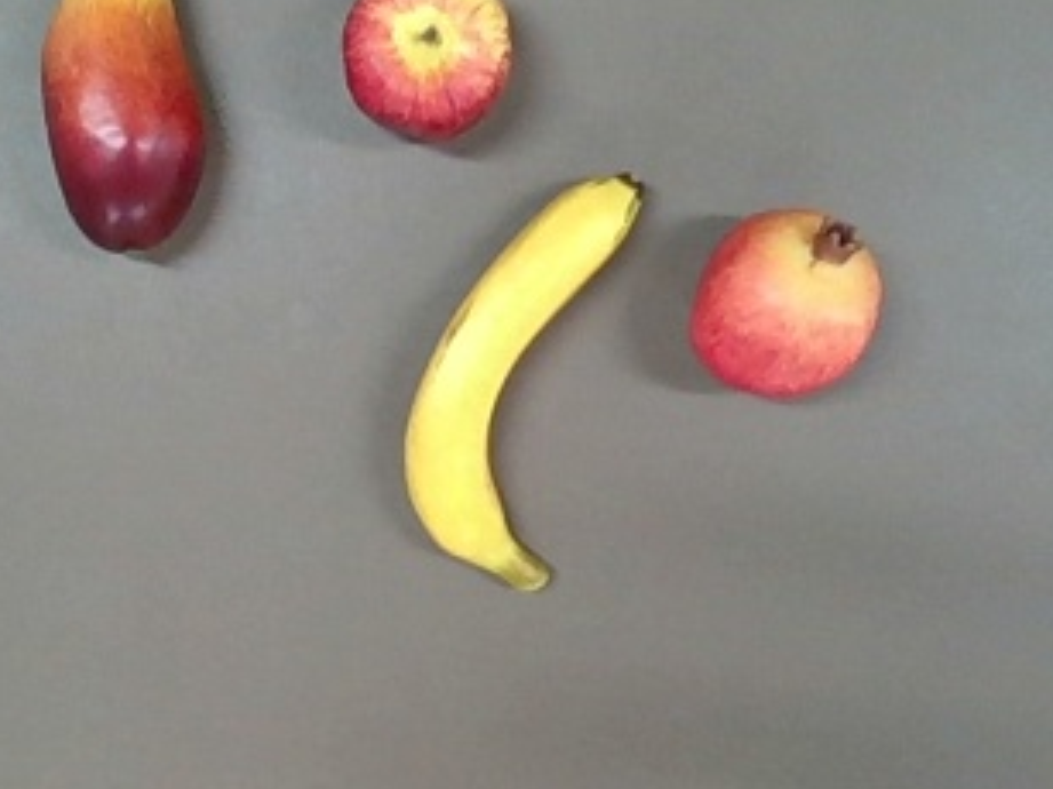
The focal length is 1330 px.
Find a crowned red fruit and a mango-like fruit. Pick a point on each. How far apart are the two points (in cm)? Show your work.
Crowned red fruit: at (790, 303), depth ≈ 53.8 cm
Mango-like fruit: at (125, 101), depth ≈ 55.4 cm
Difference in the image plane ≈ 28.7 cm
Depth difference = 55.4 - 53.8 = 1.6 cm
Straight-line distance = √(difference in the image plane² + depth difference²) = √(28.7² + 1.6²) = 28.7 cm
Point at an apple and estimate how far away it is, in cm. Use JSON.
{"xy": [430, 46], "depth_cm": 53.4}
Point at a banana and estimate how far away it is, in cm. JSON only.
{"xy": [468, 385], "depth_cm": 58.6}
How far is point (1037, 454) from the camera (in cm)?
61.5
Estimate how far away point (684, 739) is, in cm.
65.1
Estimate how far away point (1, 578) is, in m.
0.655
